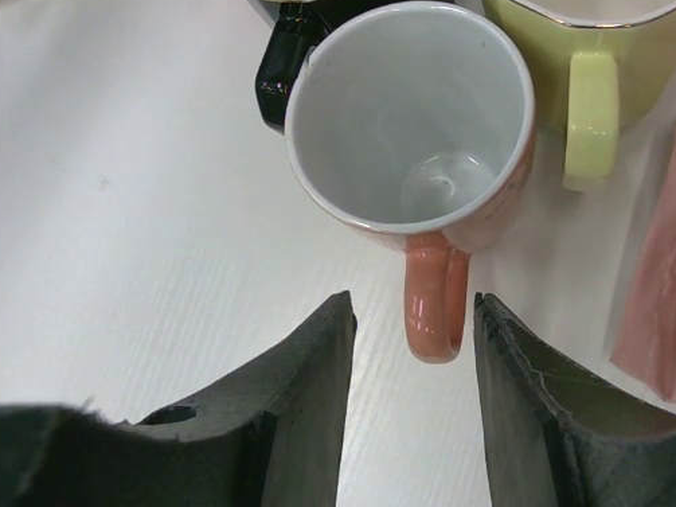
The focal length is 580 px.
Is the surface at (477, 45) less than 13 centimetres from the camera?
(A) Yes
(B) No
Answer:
(B) No
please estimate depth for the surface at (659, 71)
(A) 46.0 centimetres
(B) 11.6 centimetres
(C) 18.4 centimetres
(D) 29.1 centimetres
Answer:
(C) 18.4 centimetres
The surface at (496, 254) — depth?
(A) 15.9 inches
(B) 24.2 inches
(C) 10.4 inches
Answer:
(C) 10.4 inches
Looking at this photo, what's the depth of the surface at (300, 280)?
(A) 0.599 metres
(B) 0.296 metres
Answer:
(B) 0.296 metres
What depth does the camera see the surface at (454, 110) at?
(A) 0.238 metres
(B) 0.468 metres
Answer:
(A) 0.238 metres
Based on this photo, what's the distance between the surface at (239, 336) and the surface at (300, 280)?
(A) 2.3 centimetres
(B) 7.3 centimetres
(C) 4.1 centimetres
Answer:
(C) 4.1 centimetres
